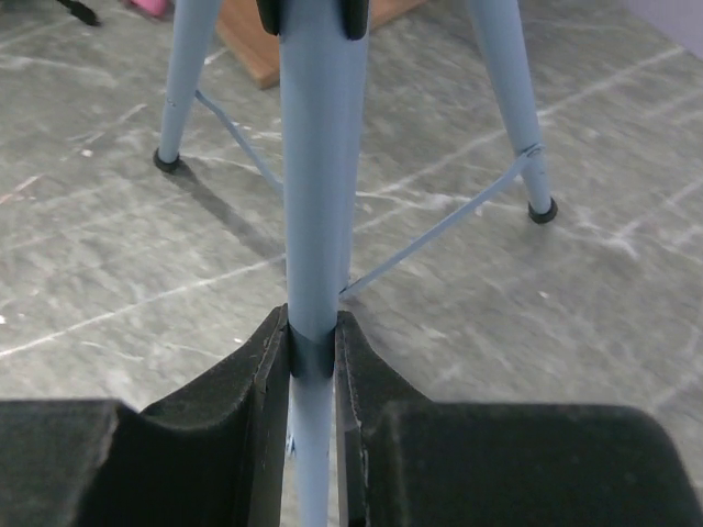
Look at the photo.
> How far into the scene is the spot at pixel 593,93, counting from the camera in cm? Format: JSON
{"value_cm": 41.1}
> How far into the scene is the spot at pixel 437,277, counting from the camera in cm? Format: JSON
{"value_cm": 34.9}
> How far into the scene is the spot at pixel 256,230, counting from the camera in cm? Format: JSON
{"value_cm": 35.7}
> How far into the scene is the spot at pixel 338,147, counting from the camera in cm? Format: JSON
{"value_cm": 10.2}
